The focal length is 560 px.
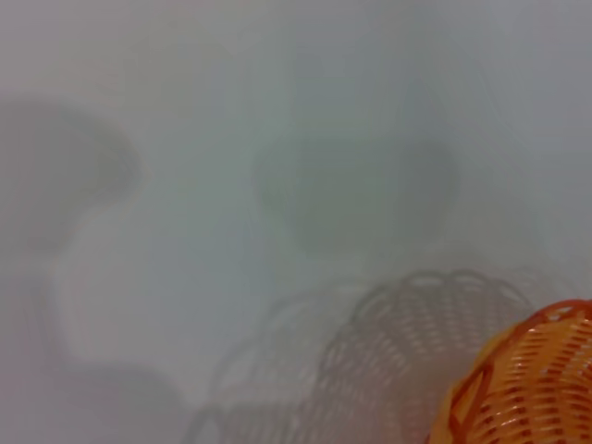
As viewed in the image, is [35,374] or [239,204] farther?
[239,204]

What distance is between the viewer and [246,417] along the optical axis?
20.2 cm

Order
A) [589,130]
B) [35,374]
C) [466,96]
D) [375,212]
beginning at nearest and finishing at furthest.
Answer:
[35,374] → [375,212] → [466,96] → [589,130]

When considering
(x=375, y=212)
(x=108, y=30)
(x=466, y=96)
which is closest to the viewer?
(x=108, y=30)

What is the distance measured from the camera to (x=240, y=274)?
0.701 ft

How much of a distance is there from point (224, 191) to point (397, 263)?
90mm

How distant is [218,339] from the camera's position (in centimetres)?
20.3

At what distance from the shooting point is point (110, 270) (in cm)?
18.8

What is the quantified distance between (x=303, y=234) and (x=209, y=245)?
0.142 feet

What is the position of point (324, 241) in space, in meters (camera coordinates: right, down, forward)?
(0.015, 0.007, 0.238)

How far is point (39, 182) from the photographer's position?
182 mm

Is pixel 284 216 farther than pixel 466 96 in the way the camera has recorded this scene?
No

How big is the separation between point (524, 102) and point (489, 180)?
0.069 meters

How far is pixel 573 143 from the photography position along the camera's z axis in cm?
36.1

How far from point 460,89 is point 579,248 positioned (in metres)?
0.121

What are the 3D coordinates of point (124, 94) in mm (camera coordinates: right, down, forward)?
(-60, -47, 205)

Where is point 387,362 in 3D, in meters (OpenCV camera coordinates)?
(0.042, 0.059, 0.243)

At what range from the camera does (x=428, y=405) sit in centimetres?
25.1

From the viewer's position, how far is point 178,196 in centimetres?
20.7

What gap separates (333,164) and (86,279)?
0.117 m

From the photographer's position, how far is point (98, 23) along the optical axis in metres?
0.205

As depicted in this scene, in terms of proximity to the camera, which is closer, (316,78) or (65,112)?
(65,112)

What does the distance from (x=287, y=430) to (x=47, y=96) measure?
14.5cm
